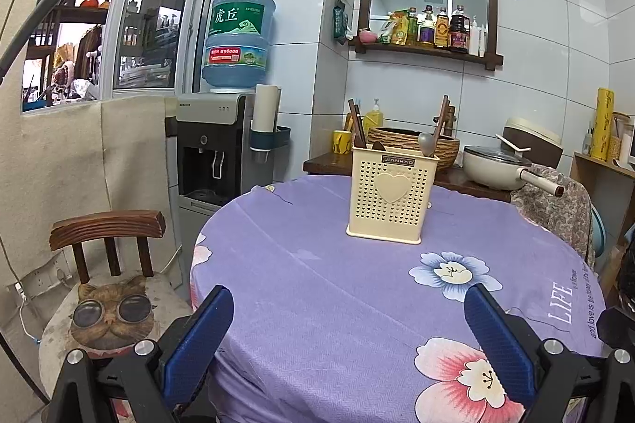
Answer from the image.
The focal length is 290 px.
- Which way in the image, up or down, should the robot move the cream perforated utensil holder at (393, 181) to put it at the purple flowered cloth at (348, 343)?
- Down.
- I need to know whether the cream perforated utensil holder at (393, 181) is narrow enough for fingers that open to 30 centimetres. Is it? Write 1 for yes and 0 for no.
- 1
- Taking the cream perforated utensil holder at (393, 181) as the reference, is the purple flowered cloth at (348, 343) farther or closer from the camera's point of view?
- Closer.
